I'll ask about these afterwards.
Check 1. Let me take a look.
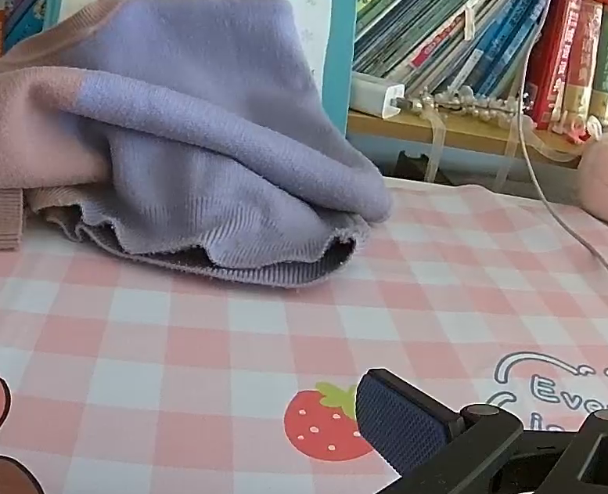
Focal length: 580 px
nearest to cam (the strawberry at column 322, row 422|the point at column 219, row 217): the strawberry at column 322, row 422
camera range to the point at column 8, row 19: 45.4 centimeters
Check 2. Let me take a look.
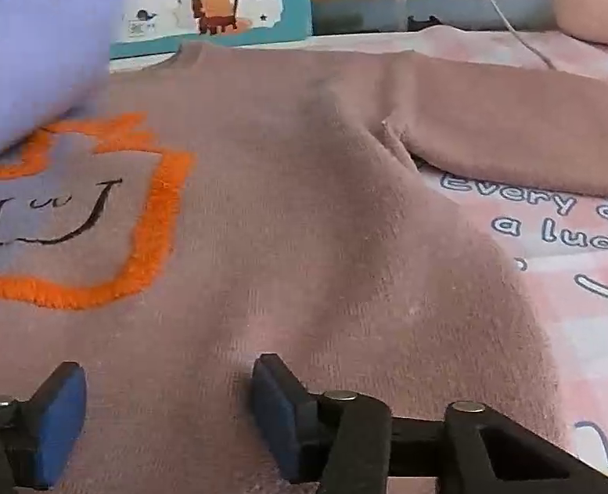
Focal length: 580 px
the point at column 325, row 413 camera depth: 10.2 centimeters
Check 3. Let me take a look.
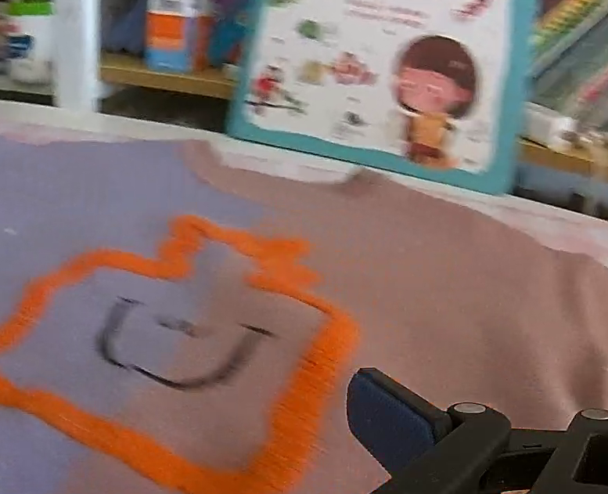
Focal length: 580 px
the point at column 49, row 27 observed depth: 57.7 centimeters
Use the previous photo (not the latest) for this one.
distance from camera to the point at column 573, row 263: 21.2 centimeters
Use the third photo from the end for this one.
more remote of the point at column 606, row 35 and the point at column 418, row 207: the point at column 606, row 35
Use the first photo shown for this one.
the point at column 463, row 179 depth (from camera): 49.4 centimeters
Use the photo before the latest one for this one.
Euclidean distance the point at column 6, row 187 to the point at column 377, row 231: 18.8 centimeters
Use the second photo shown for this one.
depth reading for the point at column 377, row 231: 20.8 centimeters
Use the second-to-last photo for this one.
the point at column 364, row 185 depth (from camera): 23.1 centimeters
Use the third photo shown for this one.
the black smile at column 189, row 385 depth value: 20.2 centimeters
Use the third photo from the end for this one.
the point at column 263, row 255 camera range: 28.6 centimeters
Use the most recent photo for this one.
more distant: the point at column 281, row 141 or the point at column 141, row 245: the point at column 281, row 141
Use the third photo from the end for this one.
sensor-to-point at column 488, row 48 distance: 52.2 centimeters
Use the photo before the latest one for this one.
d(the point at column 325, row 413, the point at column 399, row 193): 13.4 centimeters
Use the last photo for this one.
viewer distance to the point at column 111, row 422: 17.6 centimeters
